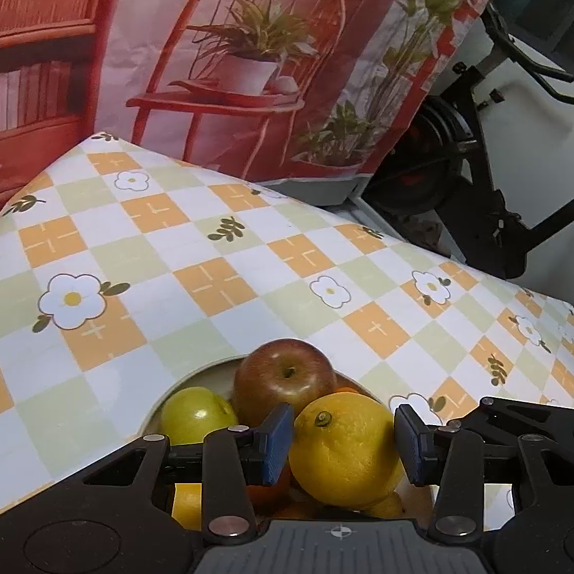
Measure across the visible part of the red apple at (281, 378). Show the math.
Actual span ~ 6.2 cm
Opposite edges: (233, 391), (332, 366)
Span in the image = sqrt((332 - 233)**2 + (391 - 366)**2) = 102 px
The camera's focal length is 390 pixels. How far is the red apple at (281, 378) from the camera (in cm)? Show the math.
Depth = focal length * actual span / span in the image = 390 * 6.2 / 102 = 23.7 cm
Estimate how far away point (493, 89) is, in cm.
106.9
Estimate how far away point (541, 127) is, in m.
1.231
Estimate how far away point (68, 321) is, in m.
0.226
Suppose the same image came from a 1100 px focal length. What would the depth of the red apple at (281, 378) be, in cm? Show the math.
Depth = focal length * actual span / span in the image = 1100 * 6.2 / 102 = 66.9 cm
